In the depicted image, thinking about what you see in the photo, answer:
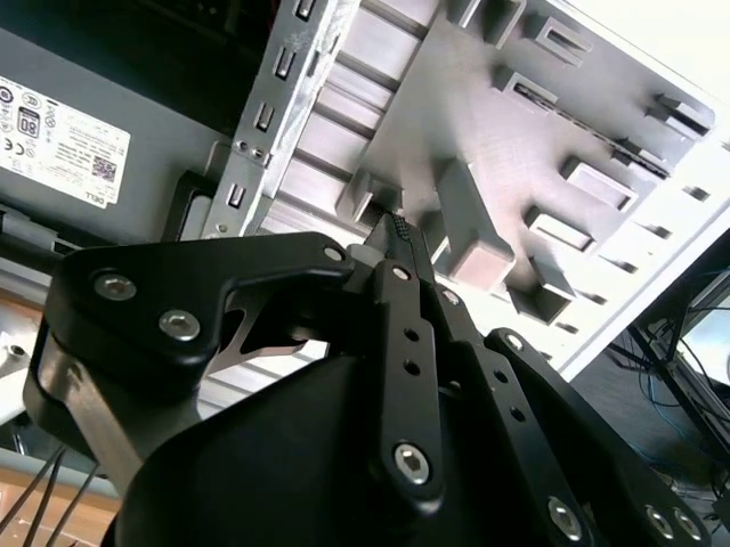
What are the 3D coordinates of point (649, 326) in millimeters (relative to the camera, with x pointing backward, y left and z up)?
(-1309, -835, -166)

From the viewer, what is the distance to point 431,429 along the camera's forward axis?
0.07 meters

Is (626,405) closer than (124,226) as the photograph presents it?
No

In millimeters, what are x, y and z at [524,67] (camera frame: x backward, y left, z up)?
(-313, -112, 141)

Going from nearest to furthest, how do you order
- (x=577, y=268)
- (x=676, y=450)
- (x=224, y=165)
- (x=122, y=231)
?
1. (x=224, y=165)
2. (x=122, y=231)
3. (x=577, y=268)
4. (x=676, y=450)

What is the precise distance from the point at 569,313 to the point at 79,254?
0.43m

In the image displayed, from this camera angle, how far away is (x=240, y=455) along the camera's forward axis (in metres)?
0.06

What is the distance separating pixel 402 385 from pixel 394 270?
49 mm

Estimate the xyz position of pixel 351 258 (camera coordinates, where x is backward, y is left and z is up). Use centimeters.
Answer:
(-12.1, 0.3, 0.3)

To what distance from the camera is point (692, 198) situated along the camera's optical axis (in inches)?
14.40

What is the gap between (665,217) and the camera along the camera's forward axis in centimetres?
37.5

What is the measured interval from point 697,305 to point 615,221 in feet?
3.67

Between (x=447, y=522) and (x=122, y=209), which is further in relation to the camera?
(x=122, y=209)

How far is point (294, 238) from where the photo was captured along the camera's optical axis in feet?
0.38

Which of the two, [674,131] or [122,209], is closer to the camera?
[122,209]

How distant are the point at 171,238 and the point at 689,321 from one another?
1.46 metres

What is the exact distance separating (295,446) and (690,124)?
0.36 metres

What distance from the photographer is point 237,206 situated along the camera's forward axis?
0.20 meters

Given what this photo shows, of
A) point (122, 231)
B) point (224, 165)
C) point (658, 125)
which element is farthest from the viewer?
point (658, 125)

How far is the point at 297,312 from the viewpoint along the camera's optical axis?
11.2 centimetres

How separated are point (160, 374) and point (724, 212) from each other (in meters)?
0.45

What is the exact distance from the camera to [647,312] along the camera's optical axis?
1.30 m

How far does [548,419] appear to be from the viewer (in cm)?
10.4
